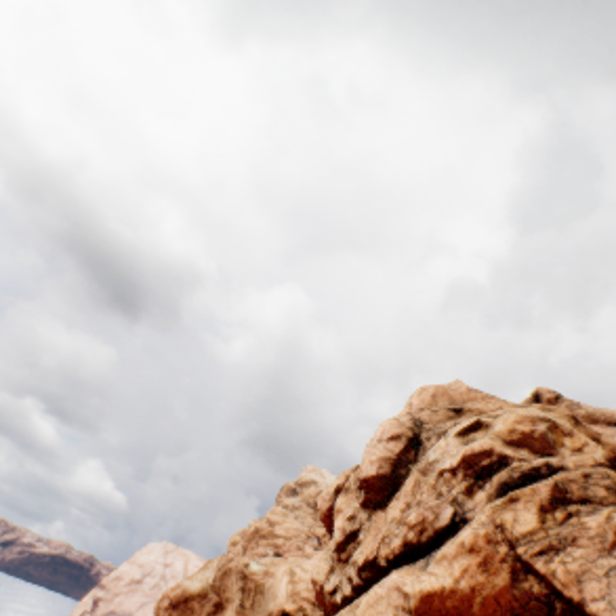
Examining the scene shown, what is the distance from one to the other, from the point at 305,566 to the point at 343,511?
8.52m

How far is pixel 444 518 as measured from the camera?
973 inches

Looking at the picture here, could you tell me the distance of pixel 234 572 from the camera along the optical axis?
3721cm

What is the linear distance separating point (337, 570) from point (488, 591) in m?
7.32

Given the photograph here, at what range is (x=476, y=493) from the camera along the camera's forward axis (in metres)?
25.4

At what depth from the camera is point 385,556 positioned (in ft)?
82.4

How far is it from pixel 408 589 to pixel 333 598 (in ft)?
17.8

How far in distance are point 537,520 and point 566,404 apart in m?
11.7

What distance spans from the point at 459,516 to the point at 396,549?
8.86ft

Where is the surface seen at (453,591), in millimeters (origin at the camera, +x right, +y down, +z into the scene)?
(4957, 9922, 22296)

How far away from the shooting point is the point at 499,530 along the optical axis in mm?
23255

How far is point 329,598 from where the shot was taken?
27.1 m

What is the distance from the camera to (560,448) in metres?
27.8

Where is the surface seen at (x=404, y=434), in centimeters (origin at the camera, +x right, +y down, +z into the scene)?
(417, 575, 2866)

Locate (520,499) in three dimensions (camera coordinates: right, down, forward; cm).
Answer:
(780, 729, 2432)

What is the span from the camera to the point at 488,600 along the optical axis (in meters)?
22.1

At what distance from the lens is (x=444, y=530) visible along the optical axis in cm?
2452
